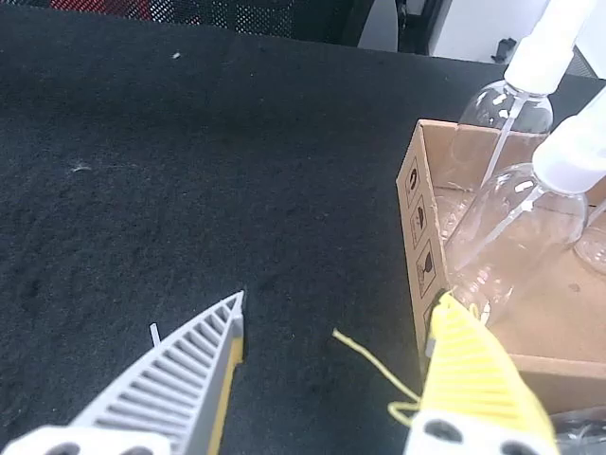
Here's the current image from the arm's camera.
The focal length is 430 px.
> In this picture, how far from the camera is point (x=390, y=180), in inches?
12 inches.
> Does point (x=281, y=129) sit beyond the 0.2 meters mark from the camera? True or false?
True.
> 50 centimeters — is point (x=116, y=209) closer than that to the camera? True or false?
True.
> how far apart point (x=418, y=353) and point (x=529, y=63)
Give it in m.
0.15 meters.
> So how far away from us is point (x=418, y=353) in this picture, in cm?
22 centimeters.
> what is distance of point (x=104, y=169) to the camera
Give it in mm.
282 millimeters.
